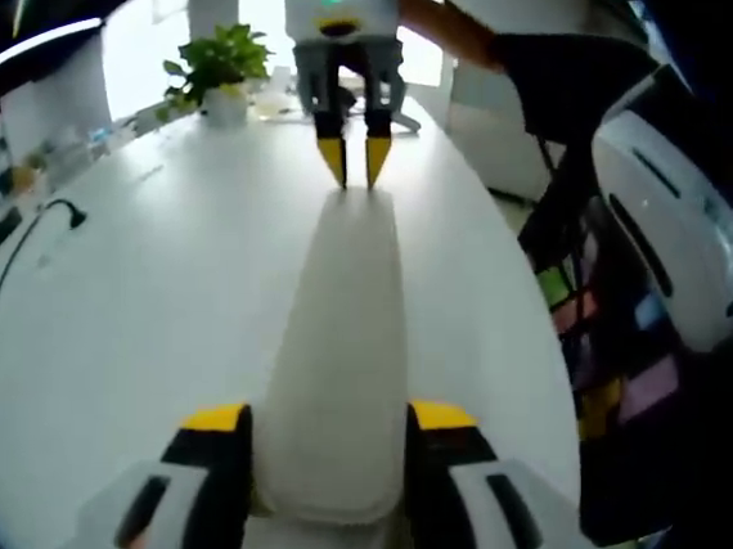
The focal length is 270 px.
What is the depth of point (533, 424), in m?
0.11
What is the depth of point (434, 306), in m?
0.17
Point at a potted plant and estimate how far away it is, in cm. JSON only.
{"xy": [223, 72], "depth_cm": 61.0}
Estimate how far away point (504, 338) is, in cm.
15.0
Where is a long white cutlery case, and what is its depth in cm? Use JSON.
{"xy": [341, 368], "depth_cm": 10.9}
